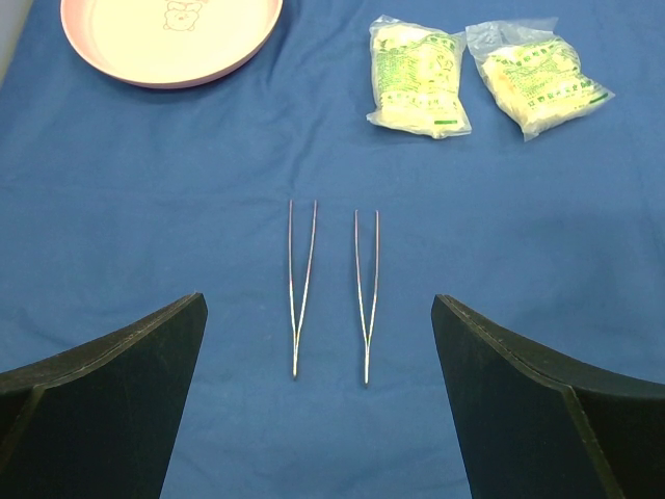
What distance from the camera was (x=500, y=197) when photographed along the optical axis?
332 millimetres

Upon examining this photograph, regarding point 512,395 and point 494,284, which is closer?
point 512,395

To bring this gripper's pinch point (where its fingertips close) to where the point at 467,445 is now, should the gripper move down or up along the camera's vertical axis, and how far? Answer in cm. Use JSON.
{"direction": "down", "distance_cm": 3.5}

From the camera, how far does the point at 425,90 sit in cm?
33.2

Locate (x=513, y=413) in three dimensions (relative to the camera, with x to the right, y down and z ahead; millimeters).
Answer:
(37, 33, 84)

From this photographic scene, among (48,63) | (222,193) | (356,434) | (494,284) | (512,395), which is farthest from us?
(48,63)

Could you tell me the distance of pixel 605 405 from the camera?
2.20 inches

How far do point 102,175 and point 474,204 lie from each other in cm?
31.0

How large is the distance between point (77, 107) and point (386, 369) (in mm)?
350

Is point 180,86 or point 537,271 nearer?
point 537,271

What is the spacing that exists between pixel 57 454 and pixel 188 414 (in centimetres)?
22.8

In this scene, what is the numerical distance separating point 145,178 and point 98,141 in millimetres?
60

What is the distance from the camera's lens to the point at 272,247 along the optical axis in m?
0.317

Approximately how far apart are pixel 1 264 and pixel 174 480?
21.4cm

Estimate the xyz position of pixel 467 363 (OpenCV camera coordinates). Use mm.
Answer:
(37, 30, 113)

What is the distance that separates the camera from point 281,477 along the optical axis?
0.268 m

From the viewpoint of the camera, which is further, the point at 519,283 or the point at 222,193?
the point at 222,193

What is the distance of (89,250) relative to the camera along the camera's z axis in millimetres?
317

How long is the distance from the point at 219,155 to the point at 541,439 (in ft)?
1.065

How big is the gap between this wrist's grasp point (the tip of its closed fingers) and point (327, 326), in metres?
0.153

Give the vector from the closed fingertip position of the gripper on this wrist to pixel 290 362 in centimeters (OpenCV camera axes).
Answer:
(-2.6, 5.8, 14.1)

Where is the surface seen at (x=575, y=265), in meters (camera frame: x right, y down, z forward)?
(0.187, 0.009, 0.314)

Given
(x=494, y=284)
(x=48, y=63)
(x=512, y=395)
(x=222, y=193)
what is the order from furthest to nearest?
(x=48, y=63) → (x=222, y=193) → (x=494, y=284) → (x=512, y=395)

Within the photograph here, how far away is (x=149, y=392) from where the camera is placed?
105mm

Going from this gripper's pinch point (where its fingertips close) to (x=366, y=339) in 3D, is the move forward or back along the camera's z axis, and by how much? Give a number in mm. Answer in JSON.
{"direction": "forward", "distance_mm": 145}

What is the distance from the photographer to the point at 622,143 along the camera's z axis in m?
0.349

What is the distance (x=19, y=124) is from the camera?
356 millimetres
